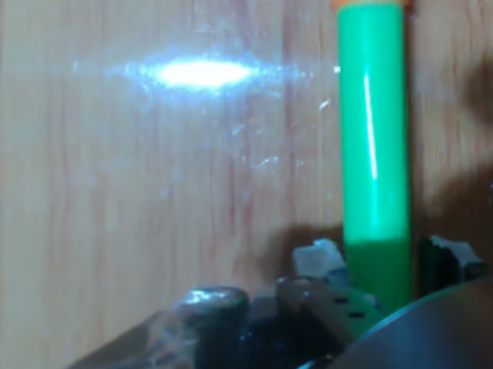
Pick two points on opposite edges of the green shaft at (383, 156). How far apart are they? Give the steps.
Actual size ≈ 1.6 cm
Opposite edges: (343, 158), (407, 156)
Size in pixels = √((407 - 343)² + (158 - 156)²) = 64 px
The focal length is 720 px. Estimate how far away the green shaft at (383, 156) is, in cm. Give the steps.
Depth = focal length · actual size / size in pixels = 720 · 1.6 / 64 = 18.0 cm
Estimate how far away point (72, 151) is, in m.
0.253
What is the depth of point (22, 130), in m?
0.254
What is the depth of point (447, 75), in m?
0.239
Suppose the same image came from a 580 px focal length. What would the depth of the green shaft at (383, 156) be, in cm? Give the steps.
Depth = focal length · actual size / size in pixels = 580 · 1.6 / 64 = 14.5 cm
